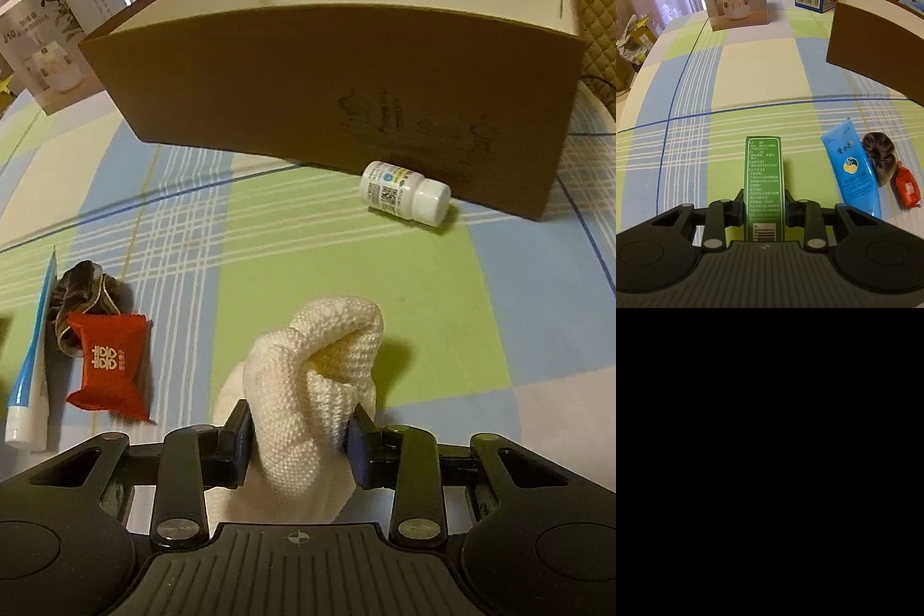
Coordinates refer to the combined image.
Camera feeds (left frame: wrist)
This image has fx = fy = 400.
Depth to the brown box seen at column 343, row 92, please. About 198 mm
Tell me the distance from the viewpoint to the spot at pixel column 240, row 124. About 262 mm
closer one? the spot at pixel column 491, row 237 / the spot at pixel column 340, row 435 The spot at pixel column 340, row 435
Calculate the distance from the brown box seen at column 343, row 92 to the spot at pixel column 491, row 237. About 113 mm
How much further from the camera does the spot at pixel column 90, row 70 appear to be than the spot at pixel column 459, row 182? About 188 mm
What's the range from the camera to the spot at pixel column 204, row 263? About 251 mm
